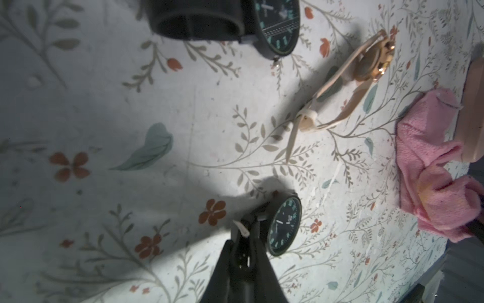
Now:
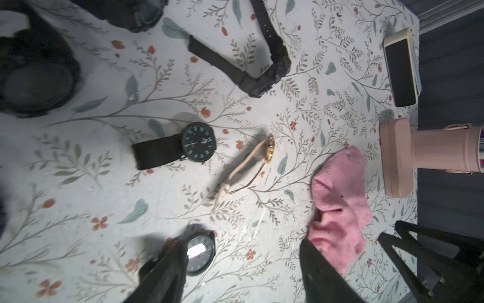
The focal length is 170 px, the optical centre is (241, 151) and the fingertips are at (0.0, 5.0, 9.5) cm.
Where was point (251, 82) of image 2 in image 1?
out of view
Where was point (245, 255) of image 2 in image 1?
[309, 227]
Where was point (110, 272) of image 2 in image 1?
[106, 261]
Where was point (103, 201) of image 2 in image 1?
[74, 118]
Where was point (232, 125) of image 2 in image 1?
[319, 4]
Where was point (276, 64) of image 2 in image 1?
out of view
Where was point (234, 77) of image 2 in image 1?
out of view
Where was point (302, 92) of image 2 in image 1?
out of view
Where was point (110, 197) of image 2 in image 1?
[89, 110]
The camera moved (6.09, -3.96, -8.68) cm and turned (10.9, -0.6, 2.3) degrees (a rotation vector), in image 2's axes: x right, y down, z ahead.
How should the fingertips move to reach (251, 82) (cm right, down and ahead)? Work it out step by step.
Match in image 1: out of view, so can't triangulate
Depth ≈ 18.8 cm
Right of the camera ≈ 1.1 cm
Down from the camera ≈ -7.1 cm
From the fingertips = (right, down, depth) − fingertips = (1.1, -7.1, 18.8) − (0.0, 5.0, 9.5) = (1.1, -12.1, 9.3) cm
Between the fingers? no
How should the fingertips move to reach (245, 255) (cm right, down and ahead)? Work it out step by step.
Match in image 1: (309, 227)
Lens distortion: small
Corrected for the turn = (309, 227) rotated by (-10.9, 0.6, -2.3) degrees = (323, 267)
Disparity in x = 323 − 245 = 78 px
Pixels from centre = 323 − 241 = 82 px
Depth = (focal length × move right − pixels from centre × move ahead) ÷ disparity = (170 × 6.09 − 82 × (-8.68)) ÷ 78 = (1035.3 − (-711.76)) ÷ 78 = 1747.06 ÷ 78 = 22.4 cm
Right of the camera ≈ 0.5 cm
Down from the camera ≈ 12.9 cm
From the fingertips = (right, down, depth) − fingertips = (0.5, 12.9, 22.4) − (0.0, 5.0, 9.5) = (0.5, 7.9, 12.9) cm
Between the fingers? no
